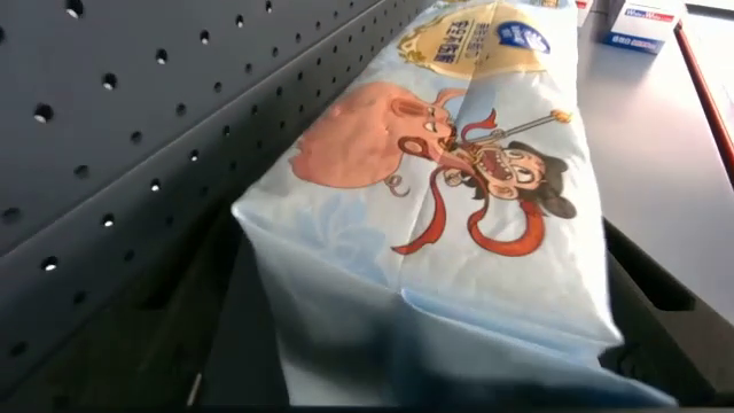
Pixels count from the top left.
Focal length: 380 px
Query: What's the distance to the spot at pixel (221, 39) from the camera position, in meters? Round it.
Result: 0.19 meters
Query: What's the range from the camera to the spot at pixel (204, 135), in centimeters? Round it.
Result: 19 centimeters
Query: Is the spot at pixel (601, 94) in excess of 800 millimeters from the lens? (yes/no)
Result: no
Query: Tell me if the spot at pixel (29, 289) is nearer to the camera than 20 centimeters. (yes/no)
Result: yes
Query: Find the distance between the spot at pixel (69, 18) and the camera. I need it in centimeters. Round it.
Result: 12 centimeters
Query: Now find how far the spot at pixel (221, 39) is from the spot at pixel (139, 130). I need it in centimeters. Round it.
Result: 6 centimeters
